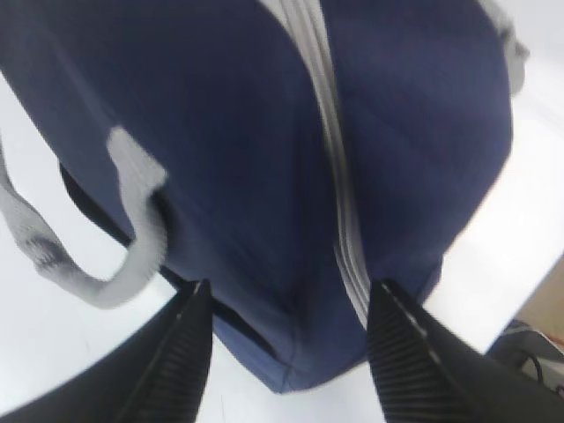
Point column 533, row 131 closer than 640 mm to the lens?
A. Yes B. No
A
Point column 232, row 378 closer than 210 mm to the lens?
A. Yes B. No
B
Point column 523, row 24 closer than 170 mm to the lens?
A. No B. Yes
A
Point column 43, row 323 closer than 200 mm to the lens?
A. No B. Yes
A
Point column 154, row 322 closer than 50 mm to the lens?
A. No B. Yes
A
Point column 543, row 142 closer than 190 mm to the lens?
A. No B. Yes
A
